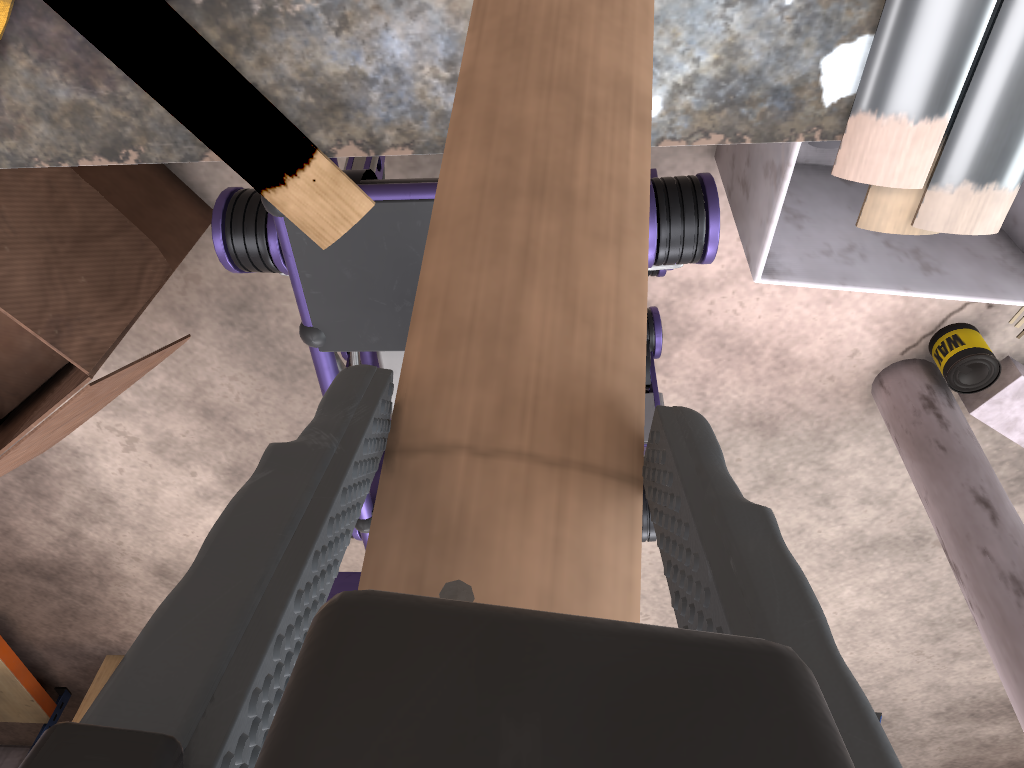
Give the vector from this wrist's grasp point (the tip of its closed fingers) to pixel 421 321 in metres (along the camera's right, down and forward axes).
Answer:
(-0.022, -0.022, 0.009)

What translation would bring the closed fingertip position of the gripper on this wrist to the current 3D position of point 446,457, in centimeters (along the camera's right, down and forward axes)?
(-1.5, 0.7, -1.0)

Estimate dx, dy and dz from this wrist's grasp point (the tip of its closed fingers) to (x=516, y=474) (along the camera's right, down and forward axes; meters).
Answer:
(-0.001, 0.010, -0.011)

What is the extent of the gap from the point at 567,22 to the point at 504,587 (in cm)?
16.1

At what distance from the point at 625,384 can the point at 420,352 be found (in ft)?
0.149

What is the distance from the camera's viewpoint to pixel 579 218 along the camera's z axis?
0.191 metres

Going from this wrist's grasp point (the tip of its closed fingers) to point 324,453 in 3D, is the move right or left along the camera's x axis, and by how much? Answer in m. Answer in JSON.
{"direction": "left", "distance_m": 0.032}

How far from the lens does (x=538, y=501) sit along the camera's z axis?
15.5 cm

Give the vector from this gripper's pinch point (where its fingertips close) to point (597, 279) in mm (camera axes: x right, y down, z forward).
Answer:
(18, -32, 15)

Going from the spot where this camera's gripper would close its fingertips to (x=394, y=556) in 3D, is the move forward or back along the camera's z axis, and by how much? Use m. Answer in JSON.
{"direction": "back", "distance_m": 0.018}

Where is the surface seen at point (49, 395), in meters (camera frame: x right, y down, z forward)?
(-0.678, 0.017, 1.162)

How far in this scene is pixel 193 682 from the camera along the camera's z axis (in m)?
0.081

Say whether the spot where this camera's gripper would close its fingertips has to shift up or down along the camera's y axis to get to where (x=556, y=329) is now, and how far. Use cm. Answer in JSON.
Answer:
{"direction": "up", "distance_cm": 2.0}

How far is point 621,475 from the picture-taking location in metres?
0.163

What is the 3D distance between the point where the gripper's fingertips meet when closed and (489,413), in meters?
0.008

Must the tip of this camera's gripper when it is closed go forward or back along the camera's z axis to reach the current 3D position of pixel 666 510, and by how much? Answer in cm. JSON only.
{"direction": "back", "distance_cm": 2.5}

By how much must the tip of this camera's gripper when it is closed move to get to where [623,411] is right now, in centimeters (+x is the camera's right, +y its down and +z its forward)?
(2.2, -0.2, 0.2)

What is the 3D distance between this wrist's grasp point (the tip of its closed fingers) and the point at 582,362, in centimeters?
1.9

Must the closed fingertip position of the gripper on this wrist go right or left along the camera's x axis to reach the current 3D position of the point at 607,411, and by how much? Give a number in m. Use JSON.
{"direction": "right", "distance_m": 0.019}
